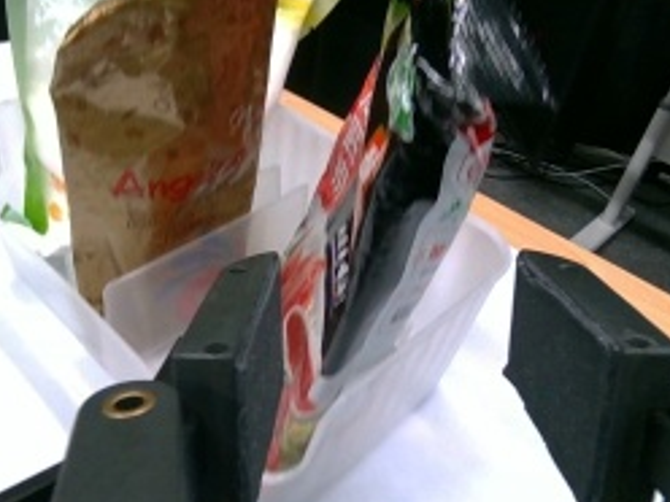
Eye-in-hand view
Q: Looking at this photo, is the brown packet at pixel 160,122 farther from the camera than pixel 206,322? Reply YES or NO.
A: YES
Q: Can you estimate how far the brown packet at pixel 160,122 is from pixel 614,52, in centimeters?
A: About 192.2 cm
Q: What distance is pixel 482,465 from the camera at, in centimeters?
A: About 26.9 cm
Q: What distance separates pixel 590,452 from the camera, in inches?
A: About 3.0 in
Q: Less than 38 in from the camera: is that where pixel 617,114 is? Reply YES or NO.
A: NO
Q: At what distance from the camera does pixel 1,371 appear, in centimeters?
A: About 27.5 cm
